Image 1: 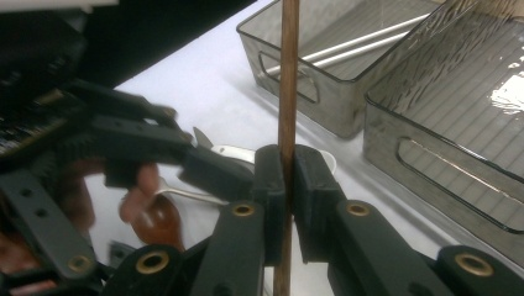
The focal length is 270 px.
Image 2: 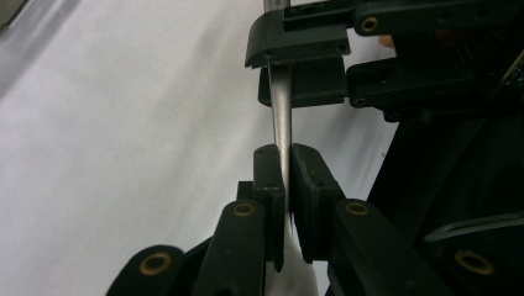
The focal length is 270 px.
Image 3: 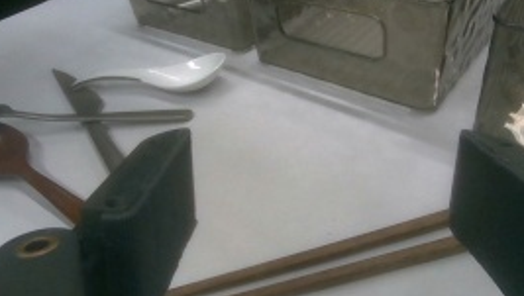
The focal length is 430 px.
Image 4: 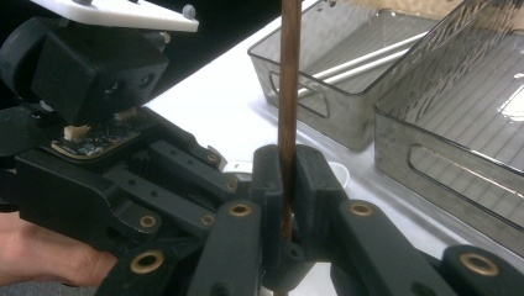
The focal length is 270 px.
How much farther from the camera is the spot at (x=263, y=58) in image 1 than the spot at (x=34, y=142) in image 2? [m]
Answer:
0.125m
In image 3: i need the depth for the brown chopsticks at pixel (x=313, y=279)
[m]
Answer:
0.198m
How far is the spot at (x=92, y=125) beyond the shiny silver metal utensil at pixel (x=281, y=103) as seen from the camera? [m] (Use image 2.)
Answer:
0.064m
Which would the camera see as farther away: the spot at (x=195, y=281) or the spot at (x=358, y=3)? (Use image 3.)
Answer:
the spot at (x=358, y=3)
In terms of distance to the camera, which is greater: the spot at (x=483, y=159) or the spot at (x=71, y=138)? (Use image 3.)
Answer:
the spot at (x=71, y=138)
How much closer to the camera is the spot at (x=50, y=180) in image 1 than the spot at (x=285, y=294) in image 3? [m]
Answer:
0.085m
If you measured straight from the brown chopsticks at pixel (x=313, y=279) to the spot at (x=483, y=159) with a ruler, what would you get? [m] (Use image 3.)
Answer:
0.129m
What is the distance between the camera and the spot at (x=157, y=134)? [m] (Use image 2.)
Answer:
0.167m
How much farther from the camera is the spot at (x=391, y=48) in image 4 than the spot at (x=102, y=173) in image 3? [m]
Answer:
0.069m
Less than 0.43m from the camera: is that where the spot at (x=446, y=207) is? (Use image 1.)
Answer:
yes
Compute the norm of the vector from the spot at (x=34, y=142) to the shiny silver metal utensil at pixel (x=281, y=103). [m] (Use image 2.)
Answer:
0.151m
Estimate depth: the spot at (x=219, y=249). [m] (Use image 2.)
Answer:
0.054m
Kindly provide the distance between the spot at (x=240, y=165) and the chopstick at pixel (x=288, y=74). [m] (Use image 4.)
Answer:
0.202m
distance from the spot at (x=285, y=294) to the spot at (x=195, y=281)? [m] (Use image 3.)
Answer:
0.046m
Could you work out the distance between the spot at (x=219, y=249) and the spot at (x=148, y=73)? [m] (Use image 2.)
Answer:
0.150m
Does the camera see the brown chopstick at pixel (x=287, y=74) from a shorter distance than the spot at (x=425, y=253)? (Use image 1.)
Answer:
yes
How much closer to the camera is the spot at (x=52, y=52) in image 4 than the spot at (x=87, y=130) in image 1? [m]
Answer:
0.040m
